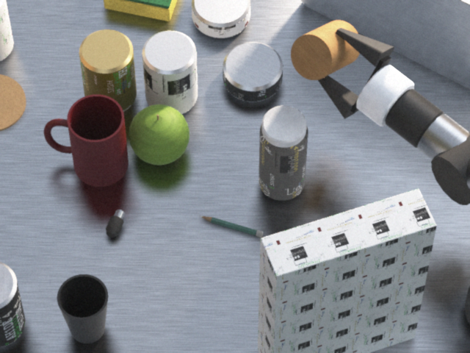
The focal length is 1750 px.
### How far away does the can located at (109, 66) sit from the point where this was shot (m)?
Somewhere near 2.38 metres.

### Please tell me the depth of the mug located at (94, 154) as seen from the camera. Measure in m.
Roughly 2.34 metres.

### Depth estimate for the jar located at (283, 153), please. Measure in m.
The camera is 2.29 metres from the jar located at (283, 153).

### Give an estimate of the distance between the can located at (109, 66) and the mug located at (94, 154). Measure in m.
Approximately 0.13 metres.

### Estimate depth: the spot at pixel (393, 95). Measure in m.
About 2.24 metres from the camera.

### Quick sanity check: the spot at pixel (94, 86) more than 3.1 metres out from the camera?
nope

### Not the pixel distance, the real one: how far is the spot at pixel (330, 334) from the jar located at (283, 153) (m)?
Close to 0.26 metres.

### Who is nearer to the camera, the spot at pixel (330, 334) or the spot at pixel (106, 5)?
It looks like the spot at pixel (330, 334) is nearer.

